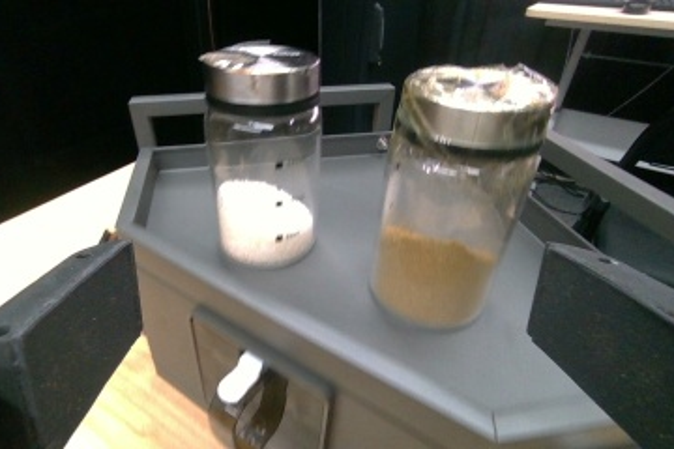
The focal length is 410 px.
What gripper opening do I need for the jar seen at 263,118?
5.1 cm, roughly.
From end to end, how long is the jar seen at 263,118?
10.6 cm end to end.
